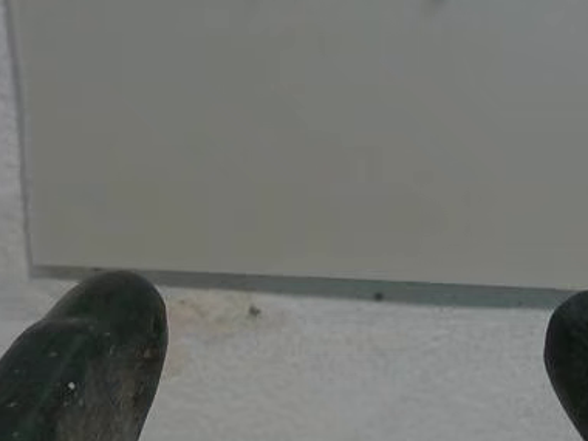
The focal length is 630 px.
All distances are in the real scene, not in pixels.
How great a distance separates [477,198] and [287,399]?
0.13 meters

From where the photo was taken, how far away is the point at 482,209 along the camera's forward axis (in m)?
0.26

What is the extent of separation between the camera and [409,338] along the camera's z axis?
0.920ft

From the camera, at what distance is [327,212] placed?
0.26 meters

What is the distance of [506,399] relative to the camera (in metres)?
0.29

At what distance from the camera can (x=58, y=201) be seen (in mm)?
257

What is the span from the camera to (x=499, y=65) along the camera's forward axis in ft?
0.78

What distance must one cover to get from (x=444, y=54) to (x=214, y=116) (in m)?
0.09

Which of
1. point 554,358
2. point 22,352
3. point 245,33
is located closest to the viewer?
point 22,352

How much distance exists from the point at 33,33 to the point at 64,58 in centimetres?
1.3

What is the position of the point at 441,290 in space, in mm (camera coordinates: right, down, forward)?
(65, 30, 272)

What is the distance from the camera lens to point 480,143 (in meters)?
0.25

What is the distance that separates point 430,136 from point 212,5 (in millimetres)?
95

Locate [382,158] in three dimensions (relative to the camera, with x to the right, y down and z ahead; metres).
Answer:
(0.035, -0.024, 0.250)

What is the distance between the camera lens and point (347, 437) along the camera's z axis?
29.8 centimetres

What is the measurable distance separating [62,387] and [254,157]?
0.619 feet

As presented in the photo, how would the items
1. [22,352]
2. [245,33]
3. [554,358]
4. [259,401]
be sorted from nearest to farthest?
[22,352] → [554,358] → [245,33] → [259,401]

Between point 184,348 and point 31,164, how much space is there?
0.10 meters

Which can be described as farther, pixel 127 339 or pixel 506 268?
pixel 506 268

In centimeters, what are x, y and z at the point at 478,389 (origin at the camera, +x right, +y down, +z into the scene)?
(8.7, 7.9, 28.9)

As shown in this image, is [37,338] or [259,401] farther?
[259,401]

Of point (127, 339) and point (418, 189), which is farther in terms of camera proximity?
point (418, 189)

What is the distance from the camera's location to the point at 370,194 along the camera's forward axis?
0.26m
